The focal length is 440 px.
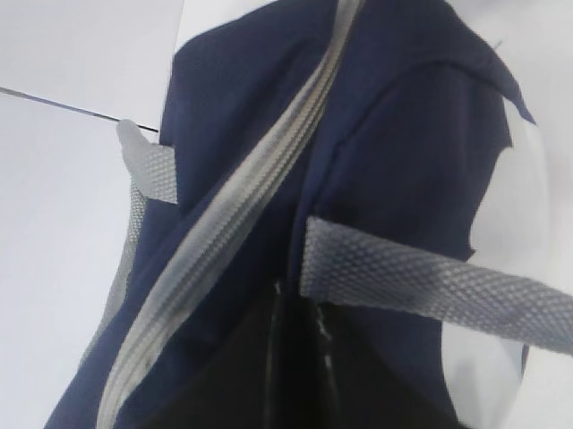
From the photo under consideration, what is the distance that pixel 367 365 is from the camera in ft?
0.26

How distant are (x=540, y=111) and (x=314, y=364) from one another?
0.806 ft

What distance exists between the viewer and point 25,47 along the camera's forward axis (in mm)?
419

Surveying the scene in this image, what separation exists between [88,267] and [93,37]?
0.25m

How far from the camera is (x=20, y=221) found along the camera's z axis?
445mm

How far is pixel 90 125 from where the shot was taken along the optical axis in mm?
479

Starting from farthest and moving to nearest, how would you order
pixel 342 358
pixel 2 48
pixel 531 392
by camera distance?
pixel 2 48 → pixel 531 392 → pixel 342 358

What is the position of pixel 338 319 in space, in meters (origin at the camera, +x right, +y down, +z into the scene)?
(0.011, 0.026, 0.095)

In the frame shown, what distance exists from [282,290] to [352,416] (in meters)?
0.05

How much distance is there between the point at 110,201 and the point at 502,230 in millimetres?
415

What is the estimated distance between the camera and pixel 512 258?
26.6 cm

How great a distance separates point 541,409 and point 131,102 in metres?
0.47

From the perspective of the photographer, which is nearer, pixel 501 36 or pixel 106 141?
pixel 501 36

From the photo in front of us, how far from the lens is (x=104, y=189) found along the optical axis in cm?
50.4

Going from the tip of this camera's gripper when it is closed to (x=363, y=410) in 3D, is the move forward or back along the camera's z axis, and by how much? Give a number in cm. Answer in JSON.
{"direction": "back", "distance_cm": 5.5}

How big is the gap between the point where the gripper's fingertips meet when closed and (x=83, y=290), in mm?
460

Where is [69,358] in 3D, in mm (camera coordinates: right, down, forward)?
(-251, 183, 513)

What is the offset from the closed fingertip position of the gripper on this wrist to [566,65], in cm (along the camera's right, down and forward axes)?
(15.9, -11.3, 13.7)

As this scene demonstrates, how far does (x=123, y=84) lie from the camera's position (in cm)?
49.9

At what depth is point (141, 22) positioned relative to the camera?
1.645 ft

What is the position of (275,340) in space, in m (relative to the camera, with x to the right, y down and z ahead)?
(-0.002, 0.028, 0.086)

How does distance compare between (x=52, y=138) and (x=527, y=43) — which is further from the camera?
(x=52, y=138)

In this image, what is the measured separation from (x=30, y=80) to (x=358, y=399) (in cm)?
46.6

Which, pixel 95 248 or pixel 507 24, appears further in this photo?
pixel 95 248

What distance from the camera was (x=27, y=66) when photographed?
0.42 meters

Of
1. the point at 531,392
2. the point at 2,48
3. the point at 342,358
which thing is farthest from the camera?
the point at 2,48

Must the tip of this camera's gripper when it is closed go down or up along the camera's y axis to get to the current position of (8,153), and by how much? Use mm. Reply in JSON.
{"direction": "up", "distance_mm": 80}
